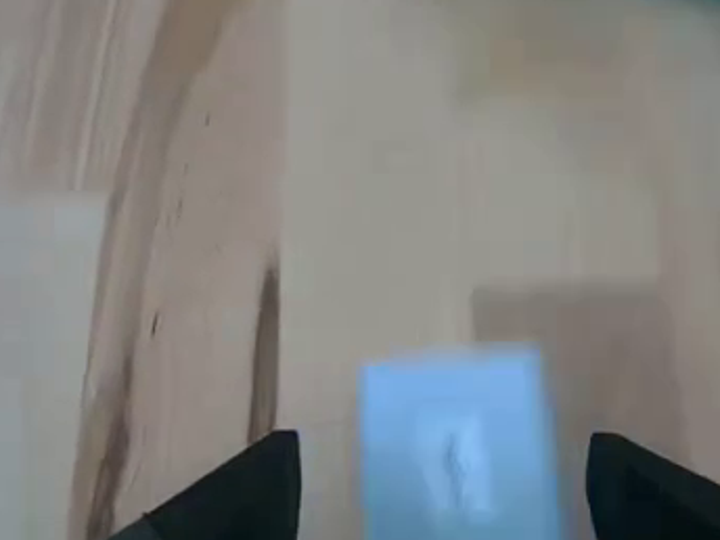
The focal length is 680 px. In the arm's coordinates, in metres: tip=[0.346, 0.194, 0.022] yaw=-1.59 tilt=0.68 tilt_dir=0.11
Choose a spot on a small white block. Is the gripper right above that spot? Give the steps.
Small white block: pixel (457, 482)
Going straight down, the gripper lands at: (453, 477)
Gap right in the picture ≈ 0.001 m
Gap up in the picture ≈ -0.001 m
Picture right, in the arm's axes = (cos(yaw), sin(yaw)) = (cos(-1.59), sin(-1.59)) = (-0.019, -1.000)
Picture up, in the arm's axes = (-sin(yaw), cos(yaw)) = (1.000, -0.019)
Move = gap right × picture right + gap up × picture up = 0.001 × (-0.019, -1.000) + (-0.001) × (1.000, -0.019) = (-0.001, -0.001) m
Goal = tip + move = (0.346, 0.194) + (-0.001, -0.001) = (0.345, 0.193) m
Distance to move = √((-0.001)² + (-0.001)²) = 0.001 m
Lined up (within 0.02 m)? 0.001 < 0.02, so yes
